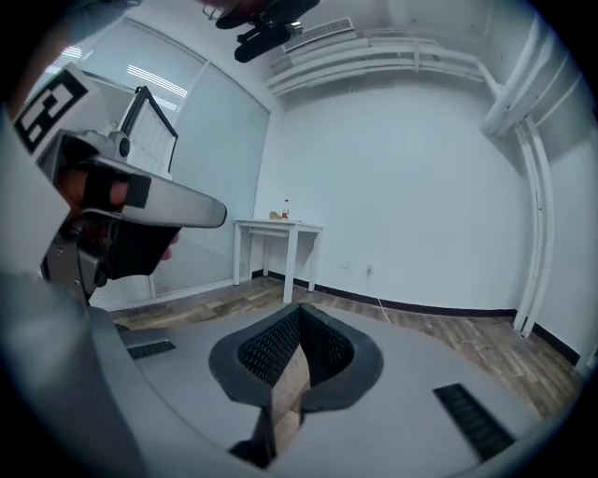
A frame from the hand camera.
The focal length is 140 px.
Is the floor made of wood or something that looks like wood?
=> Yes, it looks like wood.
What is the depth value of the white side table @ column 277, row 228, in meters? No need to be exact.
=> 1.2 meters.
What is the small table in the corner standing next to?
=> It is standing next to the white wall.
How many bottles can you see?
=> You can see one bottle.
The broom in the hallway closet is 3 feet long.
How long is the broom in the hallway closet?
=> 3 feet
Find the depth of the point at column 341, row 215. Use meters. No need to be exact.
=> 1.5 meters.
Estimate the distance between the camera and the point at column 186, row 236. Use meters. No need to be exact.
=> 1.1 meters.
